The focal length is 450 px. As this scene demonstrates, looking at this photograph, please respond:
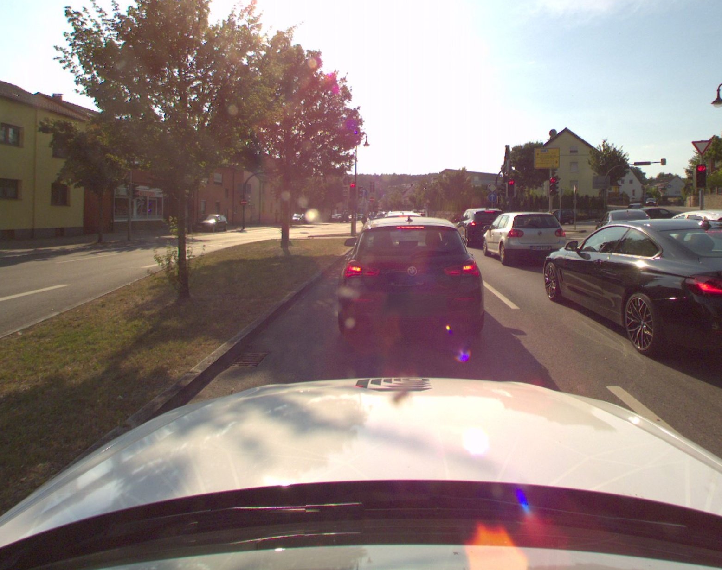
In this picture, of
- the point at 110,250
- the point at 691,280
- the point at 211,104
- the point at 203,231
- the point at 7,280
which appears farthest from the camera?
the point at 203,231

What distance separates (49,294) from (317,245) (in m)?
11.6

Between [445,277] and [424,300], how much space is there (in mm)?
346

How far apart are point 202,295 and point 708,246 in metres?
7.37

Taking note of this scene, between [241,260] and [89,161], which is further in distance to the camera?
[89,161]

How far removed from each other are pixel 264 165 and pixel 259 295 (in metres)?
9.64

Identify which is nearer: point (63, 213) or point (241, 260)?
point (241, 260)

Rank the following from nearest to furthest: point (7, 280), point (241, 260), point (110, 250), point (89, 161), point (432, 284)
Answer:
point (432, 284) < point (7, 280) < point (241, 260) < point (110, 250) < point (89, 161)

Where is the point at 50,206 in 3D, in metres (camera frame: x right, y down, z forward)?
(-17.46, -4.49, 26.13)

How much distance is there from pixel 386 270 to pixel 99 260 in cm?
1400

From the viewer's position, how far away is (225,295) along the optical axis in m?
7.69

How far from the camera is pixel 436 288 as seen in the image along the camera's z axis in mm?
4948

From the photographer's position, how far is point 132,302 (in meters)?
7.46

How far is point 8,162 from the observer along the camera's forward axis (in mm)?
22961

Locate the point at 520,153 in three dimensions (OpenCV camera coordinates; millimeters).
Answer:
(19183, -15472, 50991)

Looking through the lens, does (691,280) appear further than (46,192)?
No

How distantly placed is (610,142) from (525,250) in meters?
53.4

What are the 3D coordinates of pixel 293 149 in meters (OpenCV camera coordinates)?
(-2.24, -4.50, 14.75)

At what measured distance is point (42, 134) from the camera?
81.1ft

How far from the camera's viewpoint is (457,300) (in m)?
5.01

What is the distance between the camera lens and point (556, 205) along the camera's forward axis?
5268 cm

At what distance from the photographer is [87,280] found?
36.0 ft

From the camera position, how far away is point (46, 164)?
25.4 m
